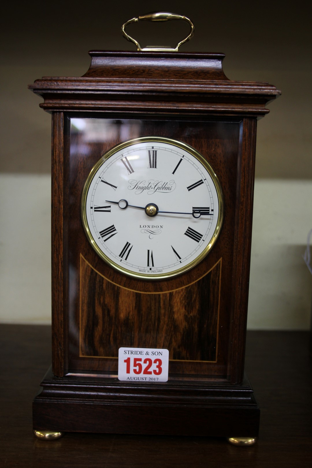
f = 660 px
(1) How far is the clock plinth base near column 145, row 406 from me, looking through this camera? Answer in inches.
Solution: 18.2in.
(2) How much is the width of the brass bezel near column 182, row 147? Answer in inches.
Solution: 4.0in.
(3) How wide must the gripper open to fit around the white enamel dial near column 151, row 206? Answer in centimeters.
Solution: 9.8cm.
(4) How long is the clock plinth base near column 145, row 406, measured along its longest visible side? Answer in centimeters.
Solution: 15.8cm.
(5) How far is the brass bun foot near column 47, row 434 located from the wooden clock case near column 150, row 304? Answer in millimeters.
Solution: 115mm.
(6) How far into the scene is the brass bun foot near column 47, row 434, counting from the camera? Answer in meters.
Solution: 0.463m.
